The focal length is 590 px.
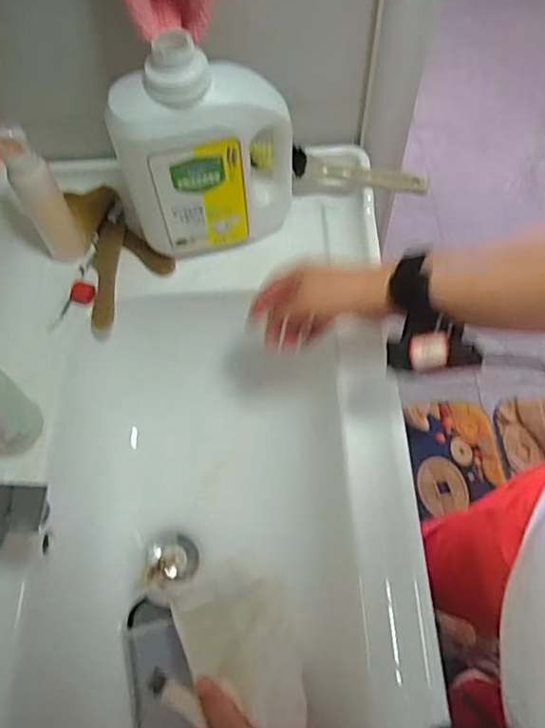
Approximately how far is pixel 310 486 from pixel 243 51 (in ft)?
1.678

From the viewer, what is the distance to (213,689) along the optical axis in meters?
0.481

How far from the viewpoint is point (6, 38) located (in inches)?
23.42

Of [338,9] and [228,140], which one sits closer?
[228,140]

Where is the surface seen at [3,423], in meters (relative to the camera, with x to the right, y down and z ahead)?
(-0.255, 0.055, 0.548)

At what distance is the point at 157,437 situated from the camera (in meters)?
0.712

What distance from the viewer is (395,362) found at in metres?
0.495

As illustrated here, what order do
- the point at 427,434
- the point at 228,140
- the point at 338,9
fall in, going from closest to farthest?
the point at 228,140 < the point at 338,9 < the point at 427,434

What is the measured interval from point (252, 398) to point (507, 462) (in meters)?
0.853

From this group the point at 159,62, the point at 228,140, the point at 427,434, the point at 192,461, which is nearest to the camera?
the point at 159,62

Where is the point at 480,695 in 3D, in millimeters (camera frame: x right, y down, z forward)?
(154, 245, 475)

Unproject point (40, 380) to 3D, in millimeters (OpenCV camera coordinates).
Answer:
(-264, 18, 658)

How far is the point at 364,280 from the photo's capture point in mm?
505

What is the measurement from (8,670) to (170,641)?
5.70 inches

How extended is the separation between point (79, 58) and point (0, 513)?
493 mm

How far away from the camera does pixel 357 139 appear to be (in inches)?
28.19

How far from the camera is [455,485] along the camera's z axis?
1.320 metres

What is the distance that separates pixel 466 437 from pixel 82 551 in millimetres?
985

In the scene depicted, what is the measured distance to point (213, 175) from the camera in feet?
1.896

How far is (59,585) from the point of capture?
0.607 m

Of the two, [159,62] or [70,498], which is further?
[70,498]

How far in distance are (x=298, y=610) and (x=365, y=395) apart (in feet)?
0.750

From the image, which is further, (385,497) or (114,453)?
(114,453)
